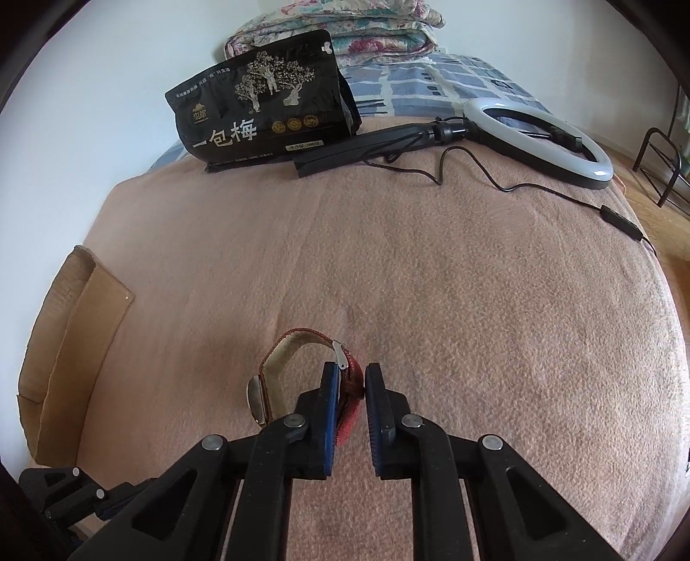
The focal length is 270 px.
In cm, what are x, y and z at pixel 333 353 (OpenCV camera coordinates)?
(-0.9, 3.3, 16.4)

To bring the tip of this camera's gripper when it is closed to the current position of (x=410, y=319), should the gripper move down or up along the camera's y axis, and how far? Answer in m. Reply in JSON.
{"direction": "up", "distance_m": 0.024}

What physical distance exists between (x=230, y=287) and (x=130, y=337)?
5.13 inches

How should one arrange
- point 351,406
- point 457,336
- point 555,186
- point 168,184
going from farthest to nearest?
point 168,184 > point 555,186 > point 457,336 > point 351,406

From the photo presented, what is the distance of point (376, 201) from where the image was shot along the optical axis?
8.94 inches

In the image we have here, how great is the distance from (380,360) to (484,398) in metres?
0.068

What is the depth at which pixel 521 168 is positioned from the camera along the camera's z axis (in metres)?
0.231

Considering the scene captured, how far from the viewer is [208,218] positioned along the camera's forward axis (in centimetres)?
26.2

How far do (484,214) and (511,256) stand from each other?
4.8 centimetres

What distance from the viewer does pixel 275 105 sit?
0.747 ft

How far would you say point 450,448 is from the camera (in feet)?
0.211

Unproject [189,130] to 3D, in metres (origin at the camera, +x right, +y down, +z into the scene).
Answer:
(-0.215, -0.230, 0.258)

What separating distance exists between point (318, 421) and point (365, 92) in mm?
620

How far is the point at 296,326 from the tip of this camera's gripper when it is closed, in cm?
6.3

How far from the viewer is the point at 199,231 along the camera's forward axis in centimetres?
25.4

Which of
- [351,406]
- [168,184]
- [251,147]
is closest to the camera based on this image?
[351,406]

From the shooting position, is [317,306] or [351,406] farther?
[317,306]

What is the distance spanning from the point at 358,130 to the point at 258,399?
324mm

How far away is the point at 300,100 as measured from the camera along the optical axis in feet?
0.720

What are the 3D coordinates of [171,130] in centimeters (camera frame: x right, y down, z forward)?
(-51.9, -50.0, 53.4)

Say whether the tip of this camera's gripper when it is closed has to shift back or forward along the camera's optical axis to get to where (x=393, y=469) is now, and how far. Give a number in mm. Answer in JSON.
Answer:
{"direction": "back", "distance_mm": 66}

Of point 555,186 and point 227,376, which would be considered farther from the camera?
point 555,186

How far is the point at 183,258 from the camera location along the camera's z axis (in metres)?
0.236

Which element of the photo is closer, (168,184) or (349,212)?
(349,212)

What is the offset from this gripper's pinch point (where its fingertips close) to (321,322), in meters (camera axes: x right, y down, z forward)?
(-0.018, -0.021, 0.046)

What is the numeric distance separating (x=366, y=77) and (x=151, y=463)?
861mm

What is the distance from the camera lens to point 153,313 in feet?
0.681
